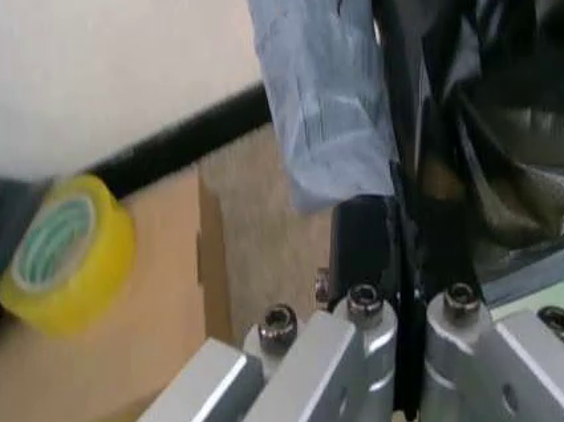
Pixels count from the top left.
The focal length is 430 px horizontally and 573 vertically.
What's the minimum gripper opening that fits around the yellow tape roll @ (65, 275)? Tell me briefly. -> About 4.1 inches across.
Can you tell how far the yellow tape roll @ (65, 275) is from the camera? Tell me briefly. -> 15.2 inches or so.
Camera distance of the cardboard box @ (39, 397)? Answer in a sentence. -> Its depth is about 15.0 inches.
